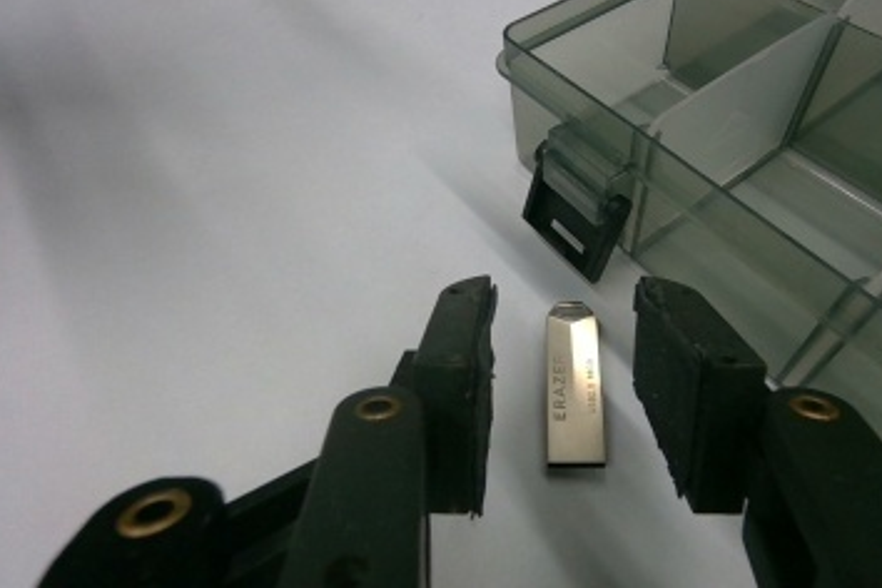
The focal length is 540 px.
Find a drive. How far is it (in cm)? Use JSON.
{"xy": [574, 387], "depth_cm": 11.8}
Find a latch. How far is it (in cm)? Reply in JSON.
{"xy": [574, 218], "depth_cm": 12.7}
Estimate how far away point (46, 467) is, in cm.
11.7
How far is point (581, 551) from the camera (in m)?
0.102
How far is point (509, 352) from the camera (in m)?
0.127
